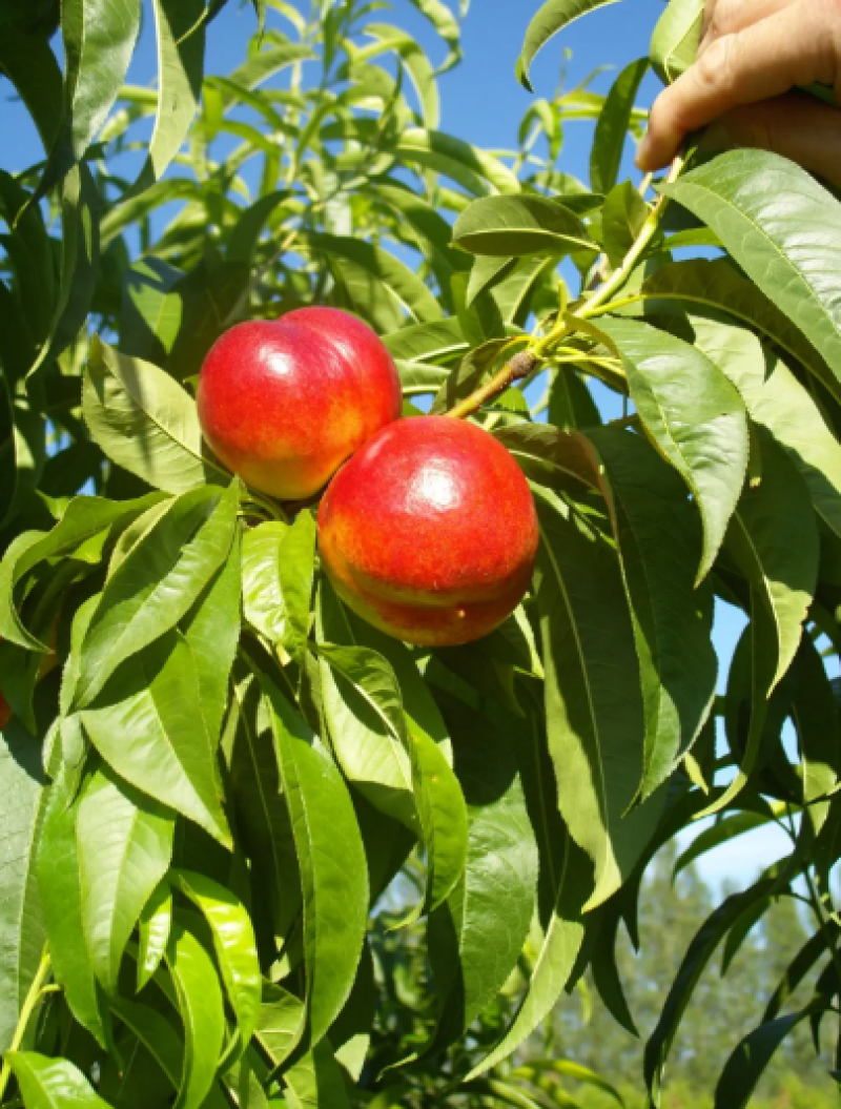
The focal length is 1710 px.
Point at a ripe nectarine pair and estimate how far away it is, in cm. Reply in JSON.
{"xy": [394, 485], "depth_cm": 50.7}
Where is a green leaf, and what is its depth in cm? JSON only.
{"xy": [593, 698], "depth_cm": 53.2}
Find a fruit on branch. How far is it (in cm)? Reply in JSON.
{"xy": [429, 531], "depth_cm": 50.3}
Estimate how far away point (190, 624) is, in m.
0.476
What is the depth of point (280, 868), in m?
0.535
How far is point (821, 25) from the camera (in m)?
0.546
